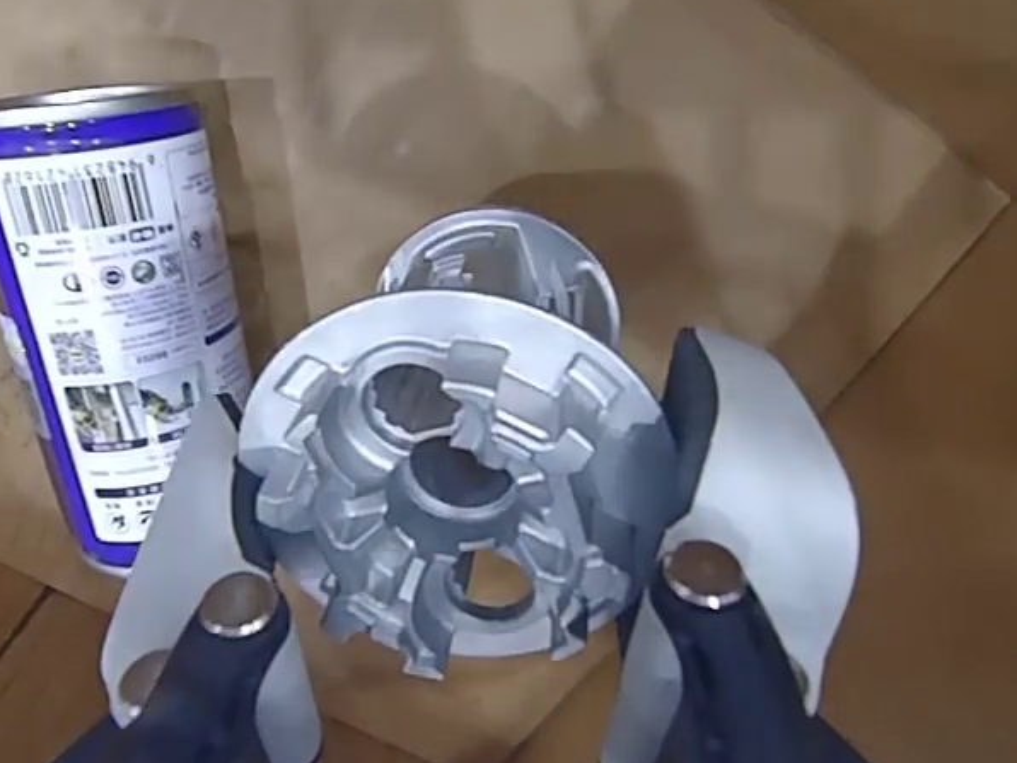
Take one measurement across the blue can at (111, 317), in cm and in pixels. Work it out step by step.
Physical span: about 4.4 cm
Endpoints: (7, 347), (232, 283)
Apparent span = sqrt((232 - 7)^2 + (347 - 283)^2) = 234 px
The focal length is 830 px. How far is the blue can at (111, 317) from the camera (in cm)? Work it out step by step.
Depth = focal length * physical span / apparent span = 830 * 4.4 / 234 = 15.6 cm
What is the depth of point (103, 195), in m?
0.15
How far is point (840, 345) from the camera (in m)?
0.20
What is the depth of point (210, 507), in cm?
10.0
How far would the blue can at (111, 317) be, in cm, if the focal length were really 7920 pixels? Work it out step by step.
Depth = focal length * physical span / apparent span = 7920 * 4.4 / 234 = 148.9 cm
